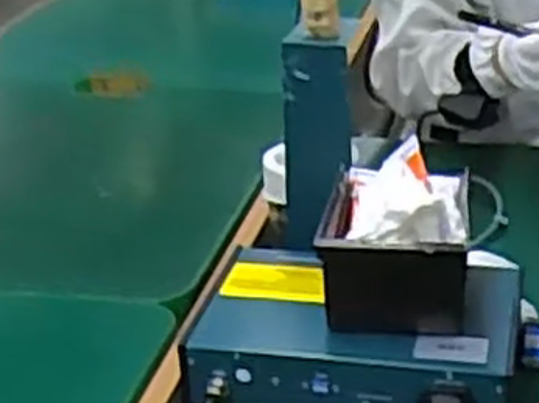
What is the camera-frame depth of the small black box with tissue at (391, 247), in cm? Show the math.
Edge pixels: (412, 134), (412, 334)
True size parallel to the image plane ~ 14.6 cm
Apparent size = 334 - 134 = 200 px
Focal length ~ 1060 px
Distance = focal length * true size / apparent size = 1060 * 14.6 / 200 = 77.4 cm
